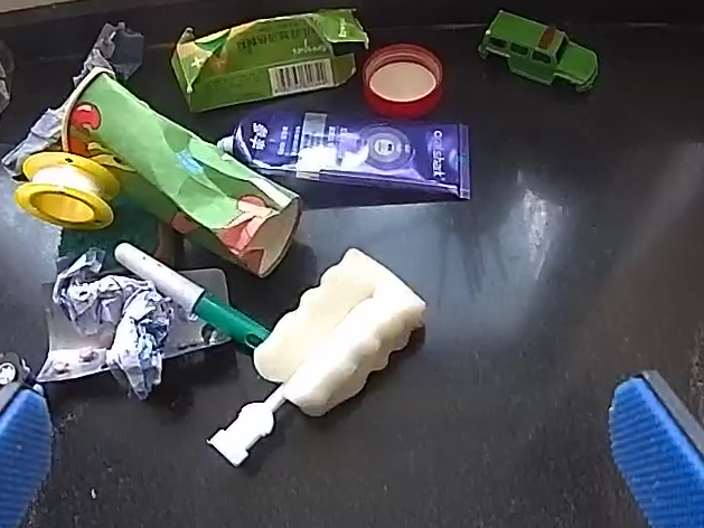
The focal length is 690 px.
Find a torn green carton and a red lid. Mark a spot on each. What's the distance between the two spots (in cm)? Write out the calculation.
Torn green carton: pixel (268, 62), depth ≈ 43.7 cm
Red lid: pixel (402, 78), depth ≈ 43.0 cm
Difference across the image ≈ 8.6 cm
Depth difference = 43.7 - 43.0 = 0.7 cm
Distance = √(difference across the image² + depth difference²) = √(8.6² + 0.7²) = 8.6 cm
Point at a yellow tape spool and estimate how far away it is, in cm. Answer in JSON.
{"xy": [68, 190], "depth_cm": 33.7}
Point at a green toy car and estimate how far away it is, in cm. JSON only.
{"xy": [538, 50], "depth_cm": 41.9}
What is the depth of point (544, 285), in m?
0.36
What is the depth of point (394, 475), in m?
0.31
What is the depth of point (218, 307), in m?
0.35
